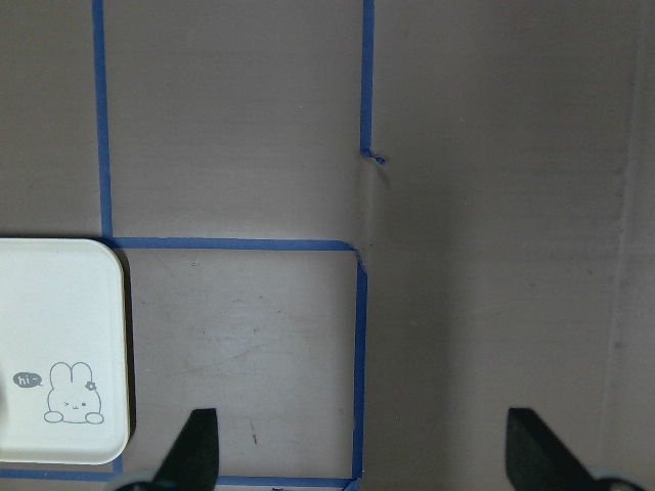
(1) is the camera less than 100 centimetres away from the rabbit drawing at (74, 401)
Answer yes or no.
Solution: yes
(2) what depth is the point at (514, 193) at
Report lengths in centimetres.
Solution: 43.6 centimetres
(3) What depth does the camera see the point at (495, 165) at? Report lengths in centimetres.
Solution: 43.3 centimetres
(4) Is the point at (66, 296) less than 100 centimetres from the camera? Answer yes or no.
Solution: yes
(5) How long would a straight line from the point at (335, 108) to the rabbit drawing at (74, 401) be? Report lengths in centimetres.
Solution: 38.1 centimetres
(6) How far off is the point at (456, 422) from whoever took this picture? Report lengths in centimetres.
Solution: 46.6 centimetres
